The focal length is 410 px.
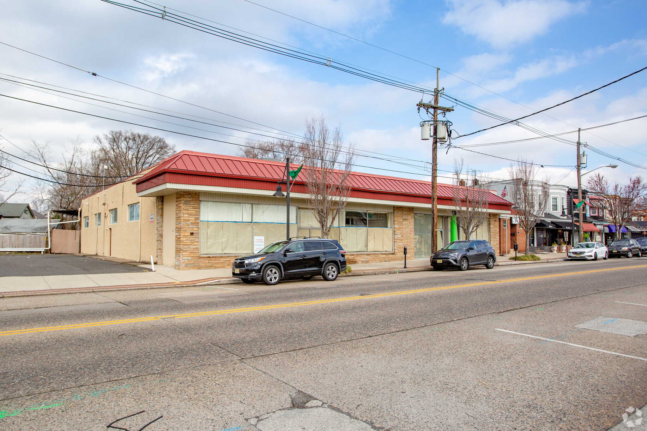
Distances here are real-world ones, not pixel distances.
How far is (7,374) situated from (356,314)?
5.66m

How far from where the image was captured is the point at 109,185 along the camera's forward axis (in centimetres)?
3253

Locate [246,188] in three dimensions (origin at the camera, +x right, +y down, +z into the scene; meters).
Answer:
(-3.59, -1.27, 19.34)

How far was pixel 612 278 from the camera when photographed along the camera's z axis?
50.8ft

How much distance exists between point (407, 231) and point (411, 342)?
20.6 m

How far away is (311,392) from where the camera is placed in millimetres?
4293

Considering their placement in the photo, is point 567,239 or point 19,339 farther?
point 567,239

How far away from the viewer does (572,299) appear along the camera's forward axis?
34.6ft

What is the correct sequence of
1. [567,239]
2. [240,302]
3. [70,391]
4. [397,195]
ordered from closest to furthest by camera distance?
[70,391], [240,302], [397,195], [567,239]

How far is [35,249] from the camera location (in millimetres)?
36438

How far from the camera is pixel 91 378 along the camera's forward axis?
465 cm

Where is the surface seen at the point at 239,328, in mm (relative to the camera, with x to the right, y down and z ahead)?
(-1455, 1955, 7160)

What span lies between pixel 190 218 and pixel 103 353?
13.6 m

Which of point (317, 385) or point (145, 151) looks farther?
point (145, 151)

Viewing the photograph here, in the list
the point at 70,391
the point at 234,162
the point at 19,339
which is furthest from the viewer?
the point at 234,162

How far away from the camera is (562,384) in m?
4.64

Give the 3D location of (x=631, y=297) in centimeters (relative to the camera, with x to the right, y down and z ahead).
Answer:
(812, 217, 1092)

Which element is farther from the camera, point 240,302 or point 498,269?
point 498,269

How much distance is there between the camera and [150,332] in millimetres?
6852

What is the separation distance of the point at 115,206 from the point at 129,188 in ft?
11.8

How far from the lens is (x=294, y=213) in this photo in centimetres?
2181

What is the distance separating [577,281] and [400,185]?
12.8 metres

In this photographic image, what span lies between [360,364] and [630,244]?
37.9 m
